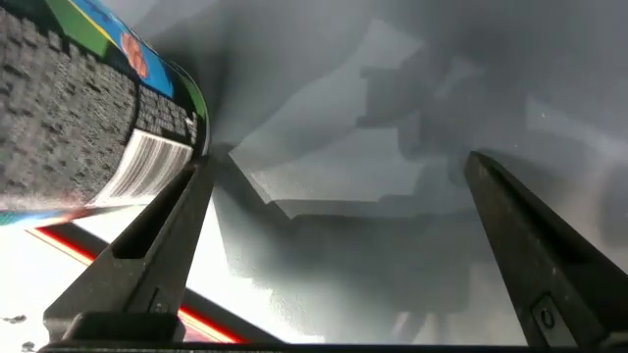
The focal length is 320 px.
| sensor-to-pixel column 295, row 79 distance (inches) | 5.3 |
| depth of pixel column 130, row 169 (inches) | 3.7 |
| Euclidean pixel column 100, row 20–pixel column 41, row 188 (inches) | 1.7 |
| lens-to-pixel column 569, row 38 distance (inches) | 5.3 |
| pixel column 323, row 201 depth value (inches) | 5.2 |
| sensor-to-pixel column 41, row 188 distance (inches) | 2.8 |
